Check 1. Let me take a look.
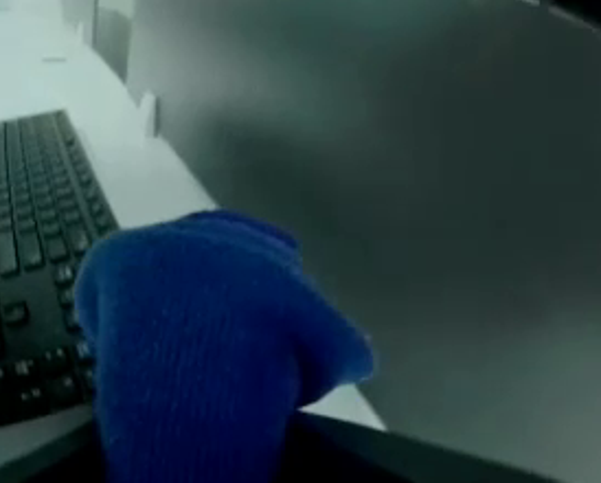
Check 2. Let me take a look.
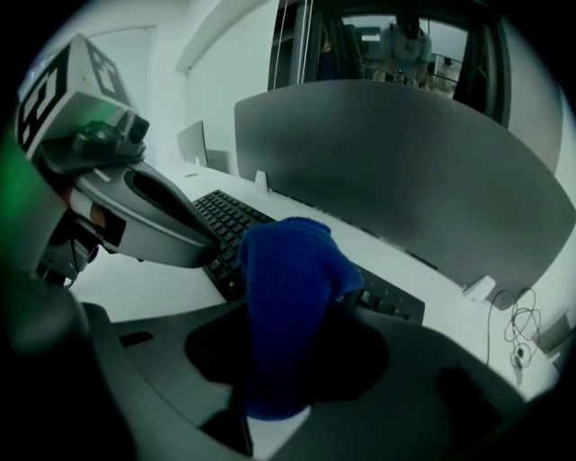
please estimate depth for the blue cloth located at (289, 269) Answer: Approximately 6.5 cm.
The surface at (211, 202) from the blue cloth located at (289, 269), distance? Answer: It's about 27.2 cm.
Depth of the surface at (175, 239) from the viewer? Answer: That's 6.5 cm.
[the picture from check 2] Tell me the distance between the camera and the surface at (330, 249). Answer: Around 7.5 cm.
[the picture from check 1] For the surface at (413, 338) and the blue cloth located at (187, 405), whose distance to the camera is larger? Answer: That's the surface at (413, 338).
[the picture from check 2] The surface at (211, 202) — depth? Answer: The surface at (211, 202) sits about 26.2 cm away.
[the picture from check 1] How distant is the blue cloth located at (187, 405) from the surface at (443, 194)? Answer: Just about 15.9 cm.
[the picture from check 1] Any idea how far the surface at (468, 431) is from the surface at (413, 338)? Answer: Roughly 6.3 cm.
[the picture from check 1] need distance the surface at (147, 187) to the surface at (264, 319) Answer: Estimated: 32.1 cm.
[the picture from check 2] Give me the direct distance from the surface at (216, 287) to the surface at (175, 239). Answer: Roughly 8.9 cm in a straight line.
